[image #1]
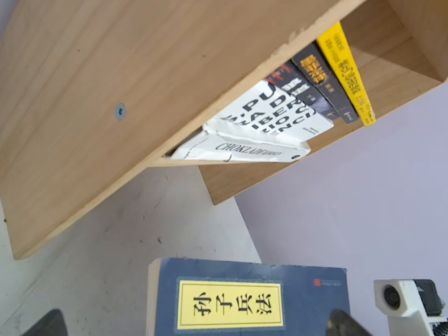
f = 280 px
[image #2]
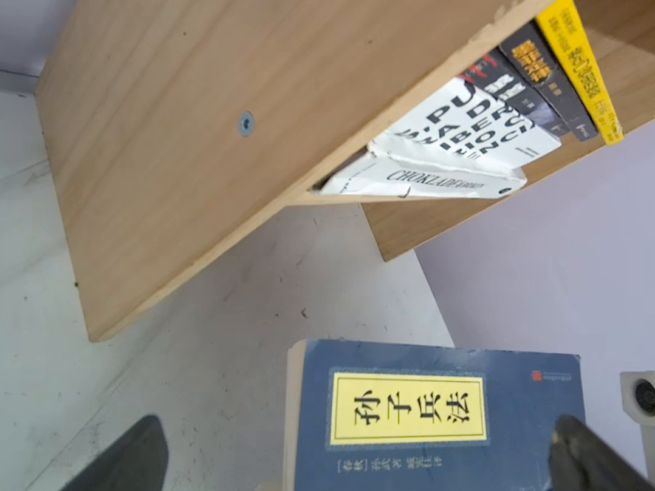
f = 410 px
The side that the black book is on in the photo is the right.
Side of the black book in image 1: right.
